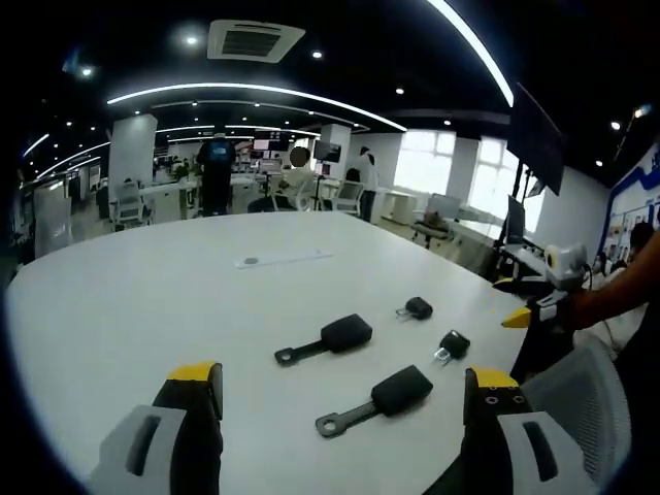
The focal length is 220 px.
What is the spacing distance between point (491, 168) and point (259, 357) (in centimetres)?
442.3

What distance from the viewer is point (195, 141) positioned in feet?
15.54

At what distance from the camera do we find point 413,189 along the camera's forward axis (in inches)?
177.84

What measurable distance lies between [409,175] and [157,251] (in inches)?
196.68

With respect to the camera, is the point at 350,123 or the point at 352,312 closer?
the point at 352,312

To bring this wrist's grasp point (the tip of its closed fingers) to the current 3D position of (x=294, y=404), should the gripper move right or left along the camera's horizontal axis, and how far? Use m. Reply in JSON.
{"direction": "left", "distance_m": 0.062}

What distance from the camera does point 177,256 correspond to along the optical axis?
53.9 centimetres

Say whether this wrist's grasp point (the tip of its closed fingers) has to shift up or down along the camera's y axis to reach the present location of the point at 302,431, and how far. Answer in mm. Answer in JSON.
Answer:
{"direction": "down", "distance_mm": 128}

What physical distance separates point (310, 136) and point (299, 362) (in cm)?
694.3

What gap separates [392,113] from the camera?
378.5 centimetres

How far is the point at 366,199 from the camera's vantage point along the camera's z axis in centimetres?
366.2

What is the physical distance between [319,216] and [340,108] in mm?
4812

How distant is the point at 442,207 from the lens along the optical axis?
278.5 centimetres

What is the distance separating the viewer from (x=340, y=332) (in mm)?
335

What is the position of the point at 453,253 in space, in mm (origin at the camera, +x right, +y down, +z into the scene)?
(1340, -185, 2387)

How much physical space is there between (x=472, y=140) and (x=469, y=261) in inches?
107.85

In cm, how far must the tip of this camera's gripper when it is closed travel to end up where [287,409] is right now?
17.1

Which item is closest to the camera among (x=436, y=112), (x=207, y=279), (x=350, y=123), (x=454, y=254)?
(x=207, y=279)

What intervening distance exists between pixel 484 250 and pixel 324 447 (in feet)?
8.57

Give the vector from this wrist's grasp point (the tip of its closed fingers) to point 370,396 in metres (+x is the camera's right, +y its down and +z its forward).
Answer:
(0.035, 0.108, 0.134)

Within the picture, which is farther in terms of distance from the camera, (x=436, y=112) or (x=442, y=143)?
(x=442, y=143)

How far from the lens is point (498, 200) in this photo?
3.04 meters

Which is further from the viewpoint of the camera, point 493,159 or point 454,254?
point 493,159

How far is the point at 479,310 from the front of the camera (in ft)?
1.60

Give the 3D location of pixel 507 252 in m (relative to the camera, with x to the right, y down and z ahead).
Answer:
(0.696, -0.069, 0.725)

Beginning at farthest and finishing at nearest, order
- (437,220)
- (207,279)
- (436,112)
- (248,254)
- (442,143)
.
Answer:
(442,143) → (436,112) → (437,220) → (248,254) → (207,279)

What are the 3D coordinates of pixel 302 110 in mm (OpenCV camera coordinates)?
(-980, -4010, 4469)
